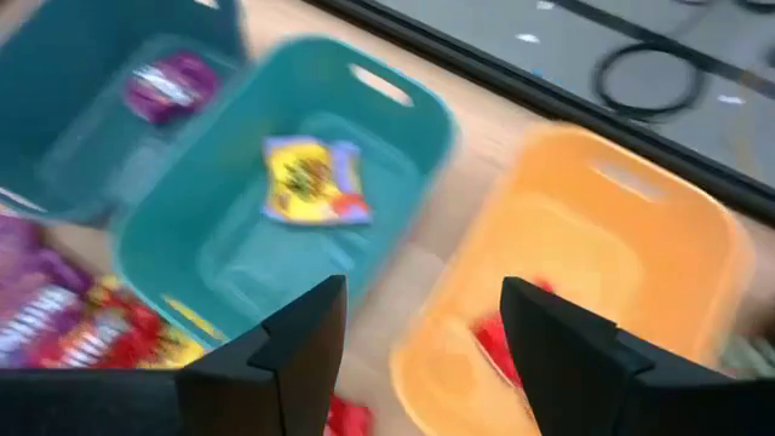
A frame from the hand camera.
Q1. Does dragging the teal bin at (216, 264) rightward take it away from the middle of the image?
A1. no

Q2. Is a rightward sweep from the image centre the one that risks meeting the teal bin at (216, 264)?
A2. no

